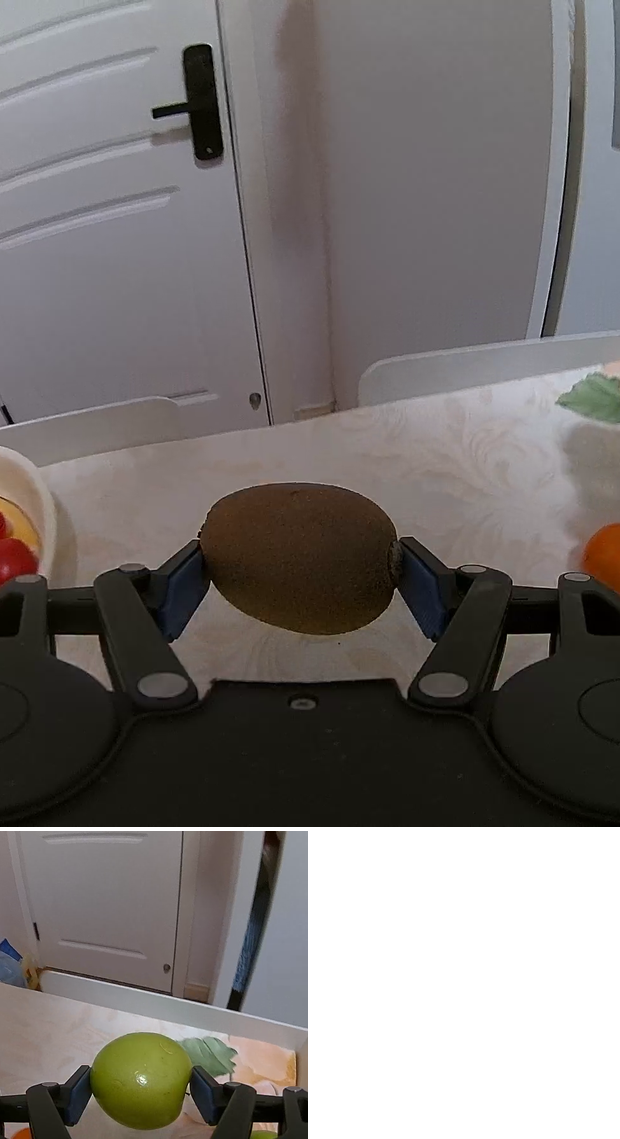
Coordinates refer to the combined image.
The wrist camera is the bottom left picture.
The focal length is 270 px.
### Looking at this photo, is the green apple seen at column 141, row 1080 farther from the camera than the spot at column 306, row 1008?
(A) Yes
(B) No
B

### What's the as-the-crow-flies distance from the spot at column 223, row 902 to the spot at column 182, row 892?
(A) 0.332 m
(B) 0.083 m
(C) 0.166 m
C

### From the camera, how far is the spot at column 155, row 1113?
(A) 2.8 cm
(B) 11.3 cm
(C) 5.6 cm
B

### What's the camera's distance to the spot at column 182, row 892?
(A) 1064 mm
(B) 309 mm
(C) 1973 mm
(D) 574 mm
A

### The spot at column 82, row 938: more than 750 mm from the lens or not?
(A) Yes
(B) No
A

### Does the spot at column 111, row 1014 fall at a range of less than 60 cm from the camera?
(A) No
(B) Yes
B

